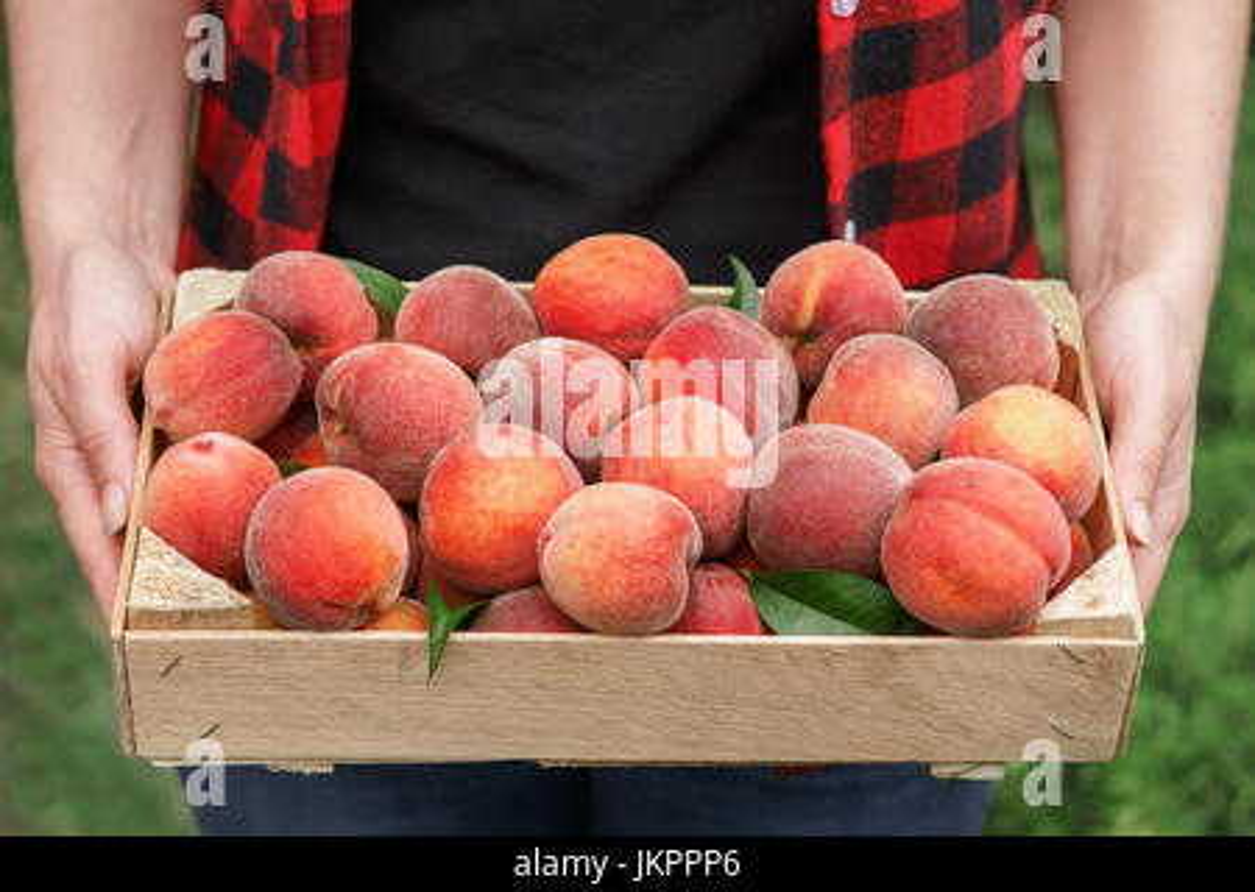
Please compute the straight-line distance between the spot at column 455, row 126 and the wooden crate seen at column 623, row 681. [centimetres] Tell me briefly.
Approximately 33.6 centimeters.
The spot at column 455, row 126 — depth, in centimetres? Tell me briefly.
Its depth is about 116.9 centimeters.
Along the viewing direction, how far away is the wooden crate seen at column 623, row 681, in centimetres? Tell me briefly.
Maybe 95.3 centimeters.
Which one is closer up, the spot at column 679, row 132 or the pile of peaches seen at column 620, row 444? Tell me briefly.
The pile of peaches seen at column 620, row 444 is closer.
